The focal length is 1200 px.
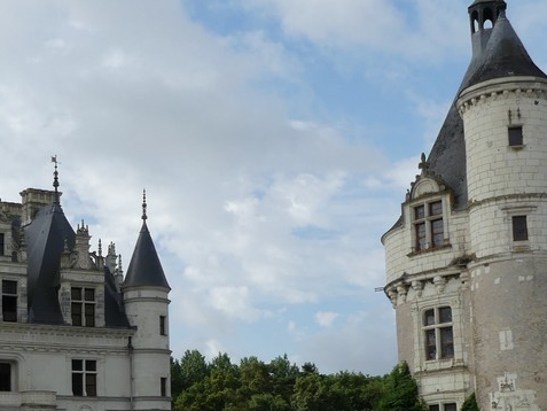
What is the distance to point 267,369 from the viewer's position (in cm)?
5692

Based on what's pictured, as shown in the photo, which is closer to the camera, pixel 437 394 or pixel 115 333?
pixel 437 394

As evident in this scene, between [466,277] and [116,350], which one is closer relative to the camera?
[466,277]

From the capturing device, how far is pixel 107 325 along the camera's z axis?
4336 cm

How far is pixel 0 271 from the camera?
41504 millimetres

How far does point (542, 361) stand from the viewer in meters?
33.7

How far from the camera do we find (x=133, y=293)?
43931mm

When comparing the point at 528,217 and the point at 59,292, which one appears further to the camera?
the point at 59,292

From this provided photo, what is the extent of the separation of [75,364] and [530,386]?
1669 cm

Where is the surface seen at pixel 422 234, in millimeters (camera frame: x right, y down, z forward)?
(4581, 913, 37515)

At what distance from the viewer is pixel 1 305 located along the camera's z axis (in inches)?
1631

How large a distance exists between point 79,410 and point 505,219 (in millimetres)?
16713

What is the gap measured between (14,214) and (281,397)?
45.2 ft

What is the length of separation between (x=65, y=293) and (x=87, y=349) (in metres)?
2.18

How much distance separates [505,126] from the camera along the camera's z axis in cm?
3548

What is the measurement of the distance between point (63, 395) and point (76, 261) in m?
4.91

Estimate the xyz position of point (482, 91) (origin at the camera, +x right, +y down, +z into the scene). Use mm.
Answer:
(6077, -3325, 35911)

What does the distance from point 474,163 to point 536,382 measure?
6.70 m

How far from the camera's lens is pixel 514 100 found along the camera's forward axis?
35566 millimetres

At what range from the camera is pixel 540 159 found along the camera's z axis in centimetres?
3543

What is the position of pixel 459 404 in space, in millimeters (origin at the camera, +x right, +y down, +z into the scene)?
(5386, 5793, 35214)
